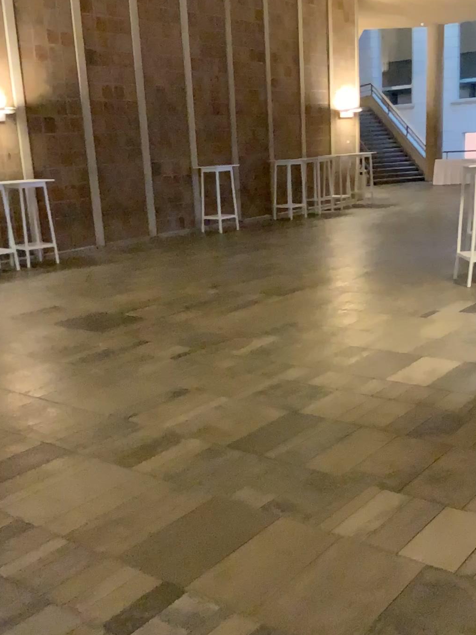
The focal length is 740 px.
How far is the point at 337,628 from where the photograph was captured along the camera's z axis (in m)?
2.32

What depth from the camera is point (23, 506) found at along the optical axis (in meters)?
3.28

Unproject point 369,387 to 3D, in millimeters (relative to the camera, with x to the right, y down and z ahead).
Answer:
(811, 434, 4587)

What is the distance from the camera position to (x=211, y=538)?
9.59ft

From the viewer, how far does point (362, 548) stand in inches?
110

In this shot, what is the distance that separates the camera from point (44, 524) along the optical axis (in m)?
3.11

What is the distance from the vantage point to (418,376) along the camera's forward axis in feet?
15.5

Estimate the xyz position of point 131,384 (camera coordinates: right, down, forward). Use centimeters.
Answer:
(-69, 43, 485)

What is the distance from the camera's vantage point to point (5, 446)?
13.0 feet

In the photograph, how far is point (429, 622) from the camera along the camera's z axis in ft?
7.65

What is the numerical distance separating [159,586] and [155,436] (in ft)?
4.65

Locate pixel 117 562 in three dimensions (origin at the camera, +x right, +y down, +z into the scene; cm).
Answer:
(-45, 92, 278)

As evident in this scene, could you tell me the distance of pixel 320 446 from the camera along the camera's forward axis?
12.3 feet
